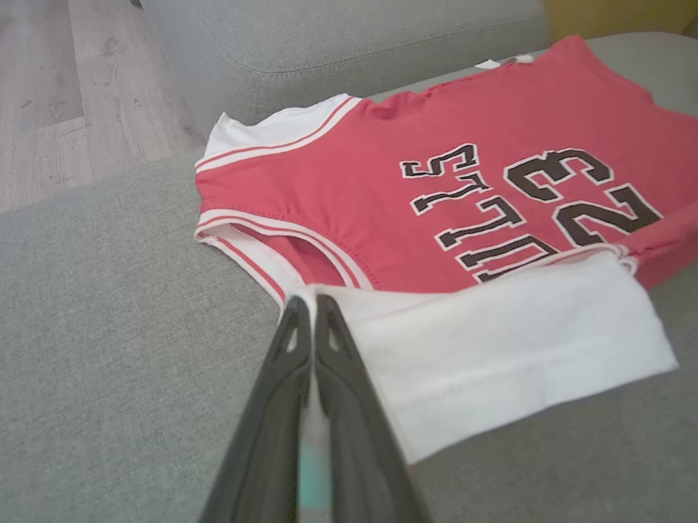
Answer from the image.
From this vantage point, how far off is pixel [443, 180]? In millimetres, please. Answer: around 259 mm
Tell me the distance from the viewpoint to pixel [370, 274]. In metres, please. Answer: around 0.207 m
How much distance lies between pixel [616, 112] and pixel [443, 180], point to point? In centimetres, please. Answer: around 20.1 cm
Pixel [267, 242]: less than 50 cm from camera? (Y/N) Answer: Y
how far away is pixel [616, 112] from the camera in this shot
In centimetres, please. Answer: around 33.5 cm
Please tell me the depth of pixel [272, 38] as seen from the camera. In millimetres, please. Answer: around 451 mm
